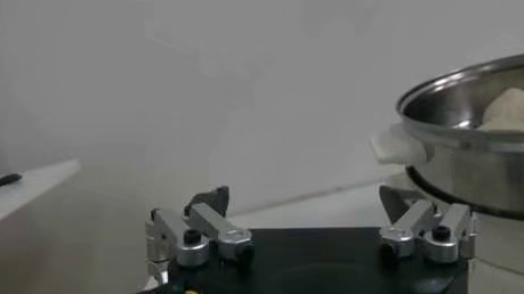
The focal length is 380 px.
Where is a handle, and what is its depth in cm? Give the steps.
Position in the image: (397, 147)
Endpoints: (377, 160), (417, 140)
Apparent size = √((417 - 377)² + (160 - 140)²) = 45 px
Real size ≈ 4.2 cm
Distance from the camera = focal length · real size / apparent size = 380 · 4.2 / 45 = 35.5 cm
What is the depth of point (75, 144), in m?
0.74
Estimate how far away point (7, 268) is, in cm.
80.4
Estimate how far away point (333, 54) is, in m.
0.70
